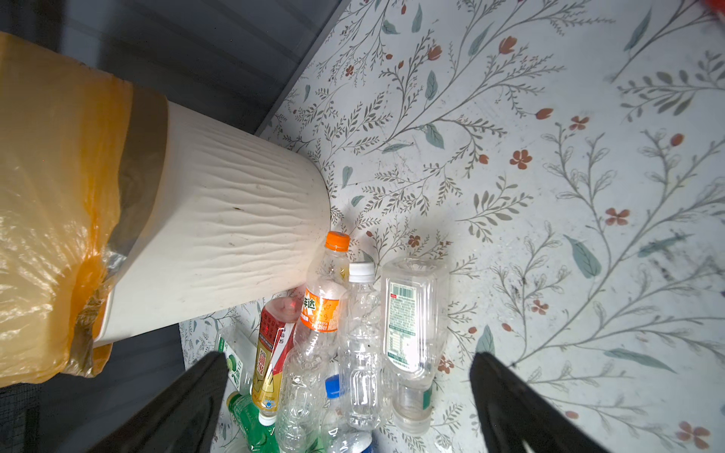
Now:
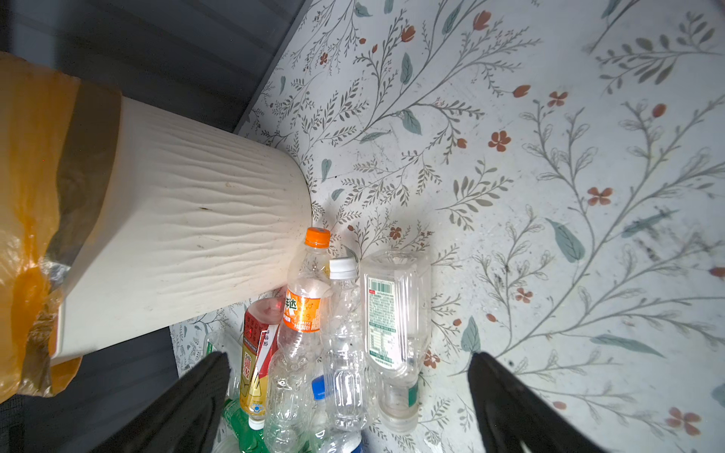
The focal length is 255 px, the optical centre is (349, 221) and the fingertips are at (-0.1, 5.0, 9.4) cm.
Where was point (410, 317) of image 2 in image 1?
[429, 322]
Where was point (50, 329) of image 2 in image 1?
[96, 313]
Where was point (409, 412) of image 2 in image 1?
[422, 414]
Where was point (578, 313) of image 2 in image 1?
[593, 327]
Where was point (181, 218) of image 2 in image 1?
[217, 216]
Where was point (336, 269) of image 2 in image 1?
[356, 272]
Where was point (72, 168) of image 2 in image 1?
[131, 167]
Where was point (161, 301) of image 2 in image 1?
[192, 294]
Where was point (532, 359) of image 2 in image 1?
[546, 369]
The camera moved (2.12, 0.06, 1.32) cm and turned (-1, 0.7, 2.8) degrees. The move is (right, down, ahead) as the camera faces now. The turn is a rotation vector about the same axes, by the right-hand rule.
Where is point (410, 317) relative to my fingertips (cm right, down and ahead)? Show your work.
In image 1: (429, 322)
Lens distortion: small
Without the rotation = (429, 322) rotated by (1, -0.7, -2.8) degrees = (430, 313)
Disparity in x = 430 - 410 = 20 px
Pixels from centre = 430 - 349 = 81 px
Depth = (focal length * move right - pixels from centre * move ahead) / disparity = (255 * 2.12 - 81 * 1.32) / 20 = (540.6 - 106.92) / 20 = 433.68 / 20 = 21.7 cm
Right of the camera ≈ 5.1 cm
Down from the camera ≈ 7.7 cm
Offset = (right, down, depth) - fingertips = (5.1, 7.7, 21.7) - (-0.1, 5.0, 9.4) = (5.2, 2.7, 12.3) cm
Would closing now pinch that exact spot? no
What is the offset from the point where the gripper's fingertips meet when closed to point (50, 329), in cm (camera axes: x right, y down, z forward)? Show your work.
In image 1: (96, 313)
Lens distortion: small
Without the rotation = (96, 313) rotated by (1, -0.7, -2.8) degrees = (96, 321)
Disparity in x = 96 - 50 = 46 px
Pixels from centre = 96 - 349 = -253 px
Depth = (focal length * move right - pixels from centre * move ahead) / disparity = (255 * 2.12 - (-253) * 1.32) / 46 = (540.6 - (-333.96)) / 46 = 874.56 / 46 = 19.0 cm
Right of the camera ≈ -22.4 cm
Down from the camera ≈ 7.6 cm
Offset = (right, down, depth) - fingertips = (-22.4, 7.6, 19.0) - (-0.1, 5.0, 9.4) = (-22.3, 2.6, 9.6) cm
Would closing now pinch that exact spot? no
